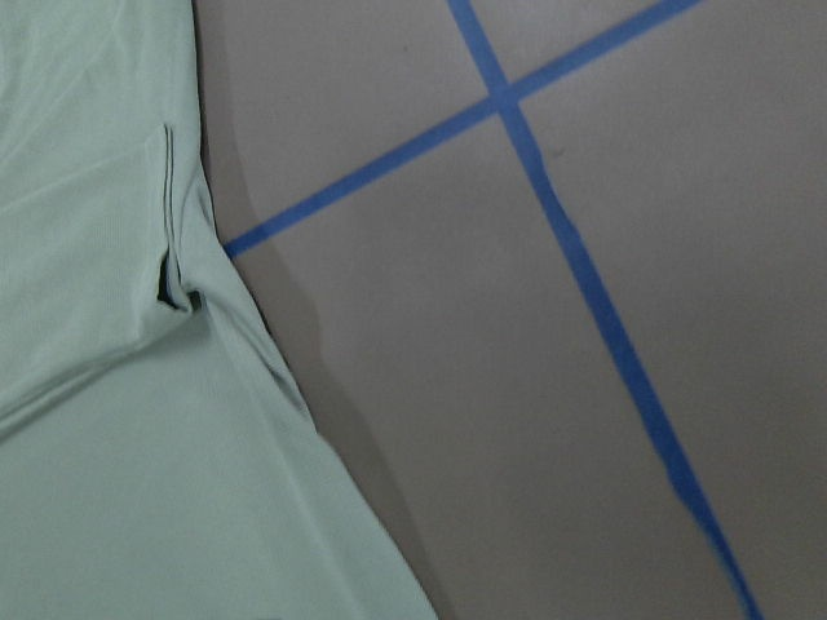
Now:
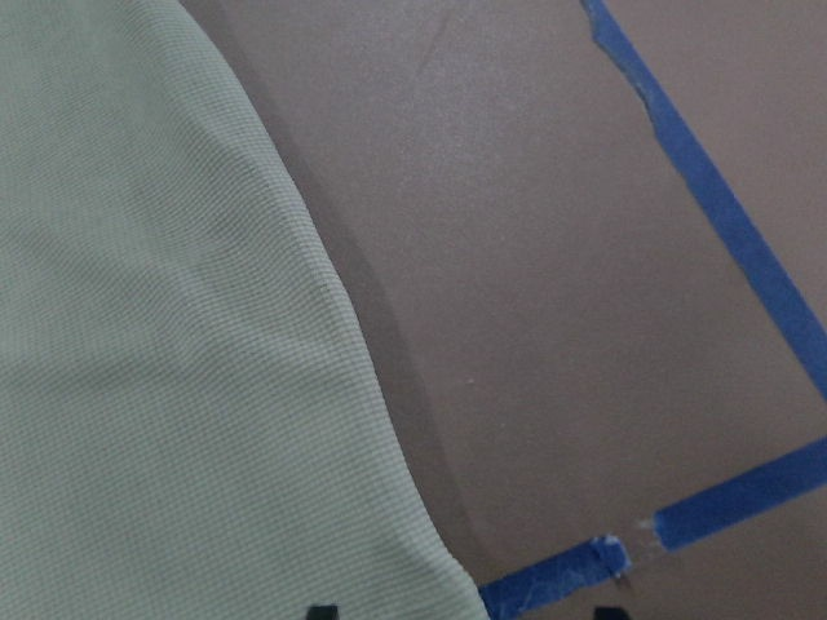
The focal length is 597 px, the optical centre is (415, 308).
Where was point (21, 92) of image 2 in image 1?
[259, 571]
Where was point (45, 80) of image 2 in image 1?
[276, 564]
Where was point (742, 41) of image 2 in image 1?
out of view
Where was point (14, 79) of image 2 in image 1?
[252, 556]
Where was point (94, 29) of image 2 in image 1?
[310, 522]
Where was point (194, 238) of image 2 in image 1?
out of view
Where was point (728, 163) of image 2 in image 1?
out of view
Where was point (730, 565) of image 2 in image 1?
out of view
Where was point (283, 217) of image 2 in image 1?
out of view
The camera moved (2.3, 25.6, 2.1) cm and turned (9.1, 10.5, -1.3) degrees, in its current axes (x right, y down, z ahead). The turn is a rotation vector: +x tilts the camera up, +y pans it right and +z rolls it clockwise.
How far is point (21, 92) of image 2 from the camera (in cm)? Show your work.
Match in image 1: (259, 571)
Lens distortion: small
Without the rotation = (259, 571) rotated by (-9.1, -10.5, 1.3) degrees = (105, 714)
Shift in y = 714 - 92 = 622 px
Pixels from centre = 714 - 308 = 406 px
Depth = (focal length * move down - pixels from centre * move ahead) / shift = (597 * 25.6 - 406 * 2.1) / 622 = (15283.2 - 852.6) / 622 = 14430.6 / 622 = 23.2 cm
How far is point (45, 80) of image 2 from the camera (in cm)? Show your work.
Match in image 1: (276, 564)
Lens distortion: small
Without the rotation = (276, 564) rotated by (-9.1, -10.5, 1.3) degrees = (127, 703)
Shift in y = 703 - 80 = 623 px
Pixels from centre = 703 - 308 = 395 px
Depth = (focal length * move down - pixels from centre * move ahead) / shift = (597 * 25.6 - 395 * 2.1) / 623 = (15283.2 - 829.5) / 623 = 14453.7 / 623 = 23.2 cm
